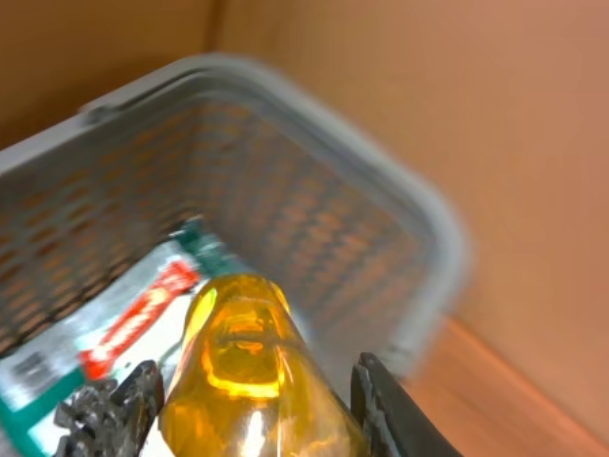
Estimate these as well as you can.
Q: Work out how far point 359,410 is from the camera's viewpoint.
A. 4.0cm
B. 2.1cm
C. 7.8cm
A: C.
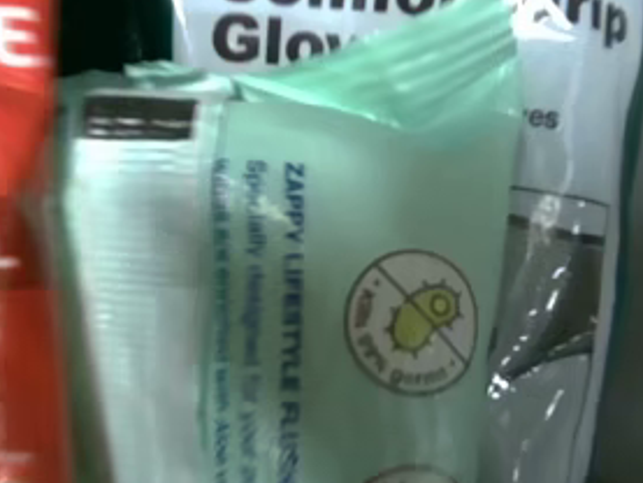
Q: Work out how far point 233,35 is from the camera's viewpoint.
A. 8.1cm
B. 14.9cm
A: A.
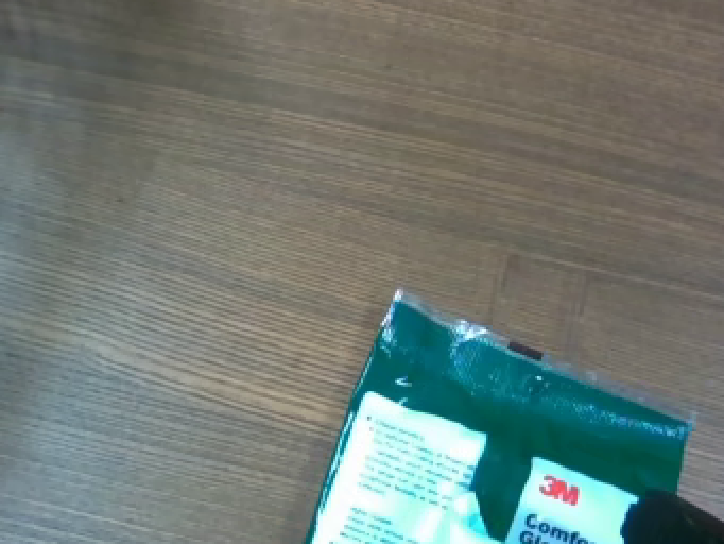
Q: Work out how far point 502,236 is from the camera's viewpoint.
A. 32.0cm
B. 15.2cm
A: A.
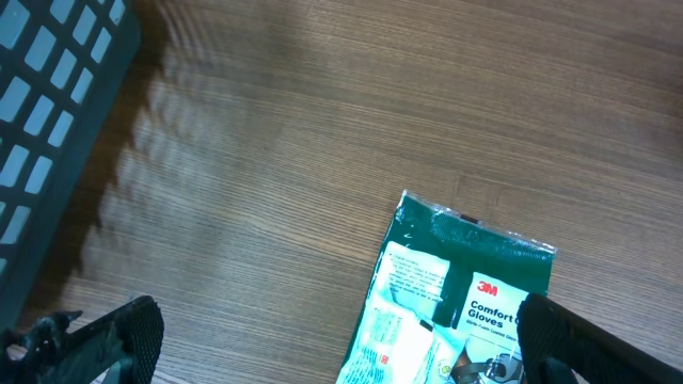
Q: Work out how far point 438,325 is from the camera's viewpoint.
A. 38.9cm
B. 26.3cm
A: B.
